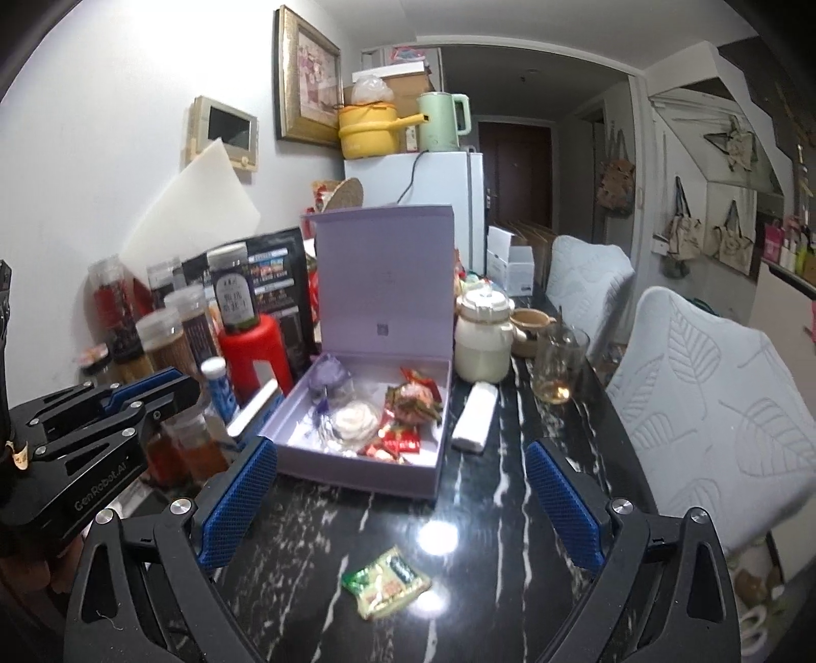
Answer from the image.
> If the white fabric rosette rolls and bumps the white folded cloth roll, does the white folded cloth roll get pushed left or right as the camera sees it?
Right.
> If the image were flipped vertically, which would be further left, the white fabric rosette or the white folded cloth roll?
The white fabric rosette.
